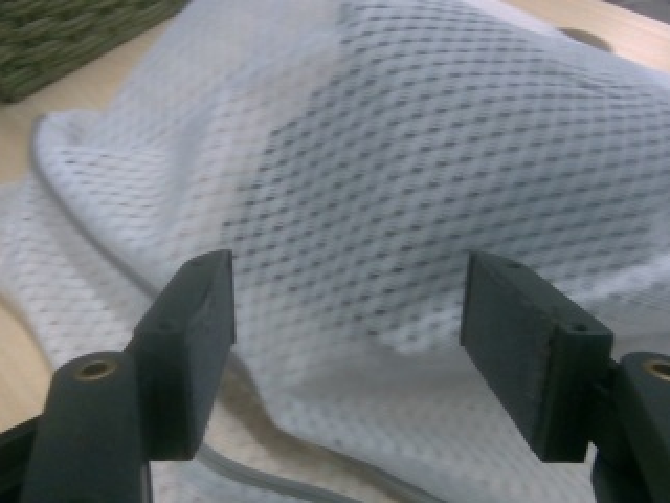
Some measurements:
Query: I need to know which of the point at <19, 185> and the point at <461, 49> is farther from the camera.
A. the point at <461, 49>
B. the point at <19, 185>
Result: B. the point at <19, 185>
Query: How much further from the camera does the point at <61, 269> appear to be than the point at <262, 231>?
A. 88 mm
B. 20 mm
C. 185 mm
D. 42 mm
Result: D. 42 mm
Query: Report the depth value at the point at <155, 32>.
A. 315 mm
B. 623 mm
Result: A. 315 mm
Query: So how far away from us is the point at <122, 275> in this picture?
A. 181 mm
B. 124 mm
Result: A. 181 mm
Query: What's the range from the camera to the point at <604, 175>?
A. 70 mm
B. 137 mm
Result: B. 137 mm
